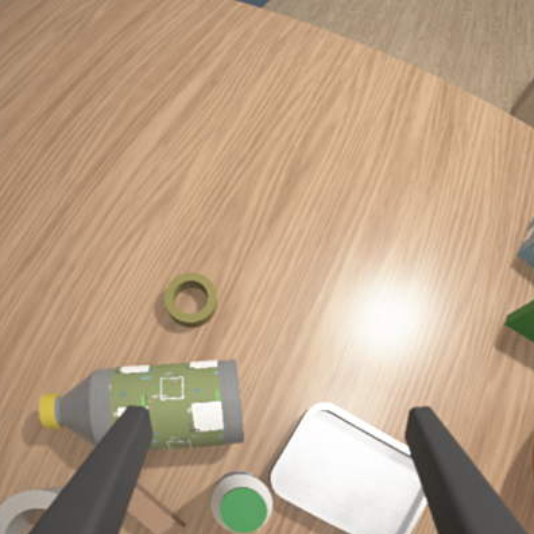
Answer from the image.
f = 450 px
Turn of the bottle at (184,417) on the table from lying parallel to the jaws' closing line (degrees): 7°
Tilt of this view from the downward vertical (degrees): 24°
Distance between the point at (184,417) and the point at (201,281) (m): 0.14 m
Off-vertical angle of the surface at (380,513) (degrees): 90°
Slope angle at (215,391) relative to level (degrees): 8°
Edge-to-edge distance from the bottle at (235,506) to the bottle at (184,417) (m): 0.02 m
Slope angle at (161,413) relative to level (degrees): 14°
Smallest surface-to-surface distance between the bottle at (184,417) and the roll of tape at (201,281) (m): 0.04 m
